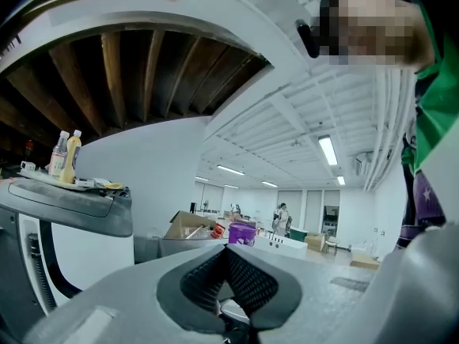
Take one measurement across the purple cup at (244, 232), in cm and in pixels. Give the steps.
Physical span ~ 15.7 cm
Endpoints: (228, 231), (256, 234)
Span in pixels = sqrt((256 - 228)**2 + (234 - 231)**2) = 28 px
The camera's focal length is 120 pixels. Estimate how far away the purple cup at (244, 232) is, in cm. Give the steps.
Depth = focal length * physical span / span in pixels = 120 * 15.7 / 28 = 67.3 cm
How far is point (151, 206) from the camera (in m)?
1.367
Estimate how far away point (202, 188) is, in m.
5.340
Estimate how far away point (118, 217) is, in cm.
34.5
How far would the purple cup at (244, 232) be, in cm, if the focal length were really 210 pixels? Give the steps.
Depth = focal length * physical span / span in pixels = 210 * 15.7 / 28 = 117.8 cm
